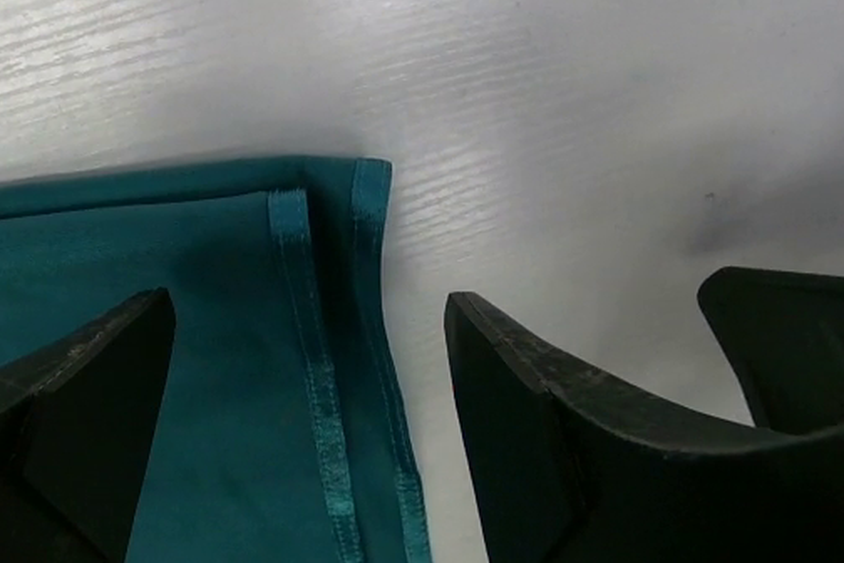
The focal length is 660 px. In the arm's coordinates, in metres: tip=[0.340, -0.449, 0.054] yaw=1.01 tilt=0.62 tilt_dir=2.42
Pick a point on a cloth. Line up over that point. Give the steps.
Cloth: at (282, 516)
Going straight down, the gripper lands at: (299, 265)
Offset right in the image ~ -0.007 m
Offset up in the image ~ -0.086 m
Image right, in the arm's axes = (cos(yaw), sin(yaw)) = (cos(1.01), sin(1.01)) = (0.532, 0.847)
Image up, in the arm's axes = (-sin(yaw), cos(yaw)) = (-0.847, 0.532)
Move = offset right * image right + offset up * image up = -0.007 * (0.532, 0.847) + (-0.086) * (-0.847, 0.532) = (0.069, -0.052) m
New position = tip + move = (0.340, -0.449) + (0.069, -0.052) = (0.409, -0.501) m
Distance to move = sqrt(0.069**2 + (-0.052)**2) = 0.086 m
Lined up before the move (within 0.02 m)? 0.086 >= 0.02, so no
